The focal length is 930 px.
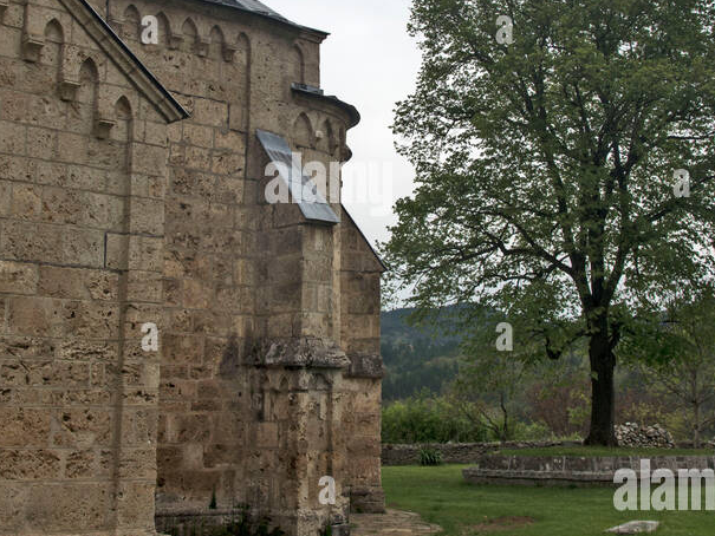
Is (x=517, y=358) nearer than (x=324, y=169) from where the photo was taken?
No

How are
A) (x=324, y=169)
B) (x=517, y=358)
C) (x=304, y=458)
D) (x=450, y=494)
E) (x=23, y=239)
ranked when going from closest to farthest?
(x=23, y=239), (x=304, y=458), (x=324, y=169), (x=450, y=494), (x=517, y=358)

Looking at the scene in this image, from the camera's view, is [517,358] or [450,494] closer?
[450,494]

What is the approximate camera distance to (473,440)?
3882 centimetres

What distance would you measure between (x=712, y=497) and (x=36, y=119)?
14953 mm

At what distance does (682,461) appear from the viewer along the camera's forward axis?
21.9 m

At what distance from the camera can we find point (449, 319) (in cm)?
2625

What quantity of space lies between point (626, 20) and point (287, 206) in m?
15.1

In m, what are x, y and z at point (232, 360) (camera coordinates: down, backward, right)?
(1.28, -12.90, -1.75)

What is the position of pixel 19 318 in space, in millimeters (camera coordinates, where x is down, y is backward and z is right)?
(484, -8943, -3291)

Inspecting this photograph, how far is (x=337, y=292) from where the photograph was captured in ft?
50.7

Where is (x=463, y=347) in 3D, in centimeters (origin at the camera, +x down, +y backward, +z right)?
(216, -2548, 288)

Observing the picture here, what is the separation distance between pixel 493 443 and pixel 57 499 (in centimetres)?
2780

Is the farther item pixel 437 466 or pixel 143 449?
pixel 437 466

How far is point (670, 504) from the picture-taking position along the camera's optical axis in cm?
1760

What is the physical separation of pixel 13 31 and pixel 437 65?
18.4 meters

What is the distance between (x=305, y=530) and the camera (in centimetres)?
1205

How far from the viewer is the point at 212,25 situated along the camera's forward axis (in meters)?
13.2

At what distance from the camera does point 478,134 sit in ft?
82.0

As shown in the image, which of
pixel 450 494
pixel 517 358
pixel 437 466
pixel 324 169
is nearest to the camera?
pixel 324 169

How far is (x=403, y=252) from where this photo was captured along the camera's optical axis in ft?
84.6

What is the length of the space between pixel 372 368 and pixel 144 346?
7.99 metres

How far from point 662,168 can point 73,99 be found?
17.4m
